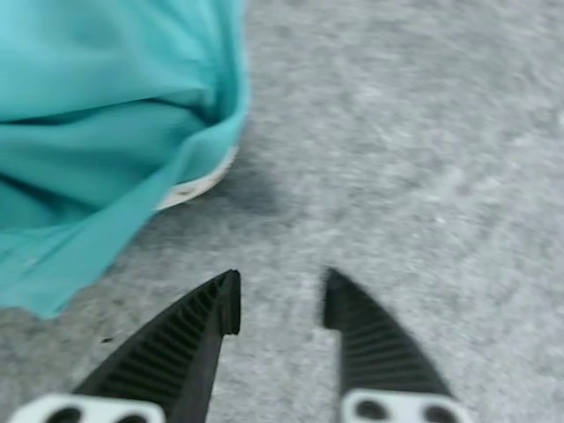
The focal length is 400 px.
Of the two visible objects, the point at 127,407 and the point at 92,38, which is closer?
the point at 127,407

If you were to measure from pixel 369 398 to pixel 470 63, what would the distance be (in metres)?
0.133

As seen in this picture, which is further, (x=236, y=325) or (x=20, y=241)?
(x=20, y=241)

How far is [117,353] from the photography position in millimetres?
88

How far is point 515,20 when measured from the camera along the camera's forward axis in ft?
0.502

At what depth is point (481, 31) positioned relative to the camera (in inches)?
6.05

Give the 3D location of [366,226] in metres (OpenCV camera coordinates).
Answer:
(0.031, 0.006, 0.159)

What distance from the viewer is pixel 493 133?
15.5 cm

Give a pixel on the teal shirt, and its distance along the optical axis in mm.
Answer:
(98, 133), 138 mm

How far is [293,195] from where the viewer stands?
0.160m

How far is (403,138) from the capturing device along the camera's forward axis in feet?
0.515

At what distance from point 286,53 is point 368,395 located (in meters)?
0.128

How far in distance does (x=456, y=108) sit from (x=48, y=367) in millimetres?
200

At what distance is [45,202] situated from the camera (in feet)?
0.486

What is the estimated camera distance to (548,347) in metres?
0.158

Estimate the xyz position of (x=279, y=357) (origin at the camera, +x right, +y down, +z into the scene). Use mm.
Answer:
(-4, 60, 163)

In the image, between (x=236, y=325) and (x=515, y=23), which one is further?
(x=515, y=23)

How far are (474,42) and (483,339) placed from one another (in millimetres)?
116
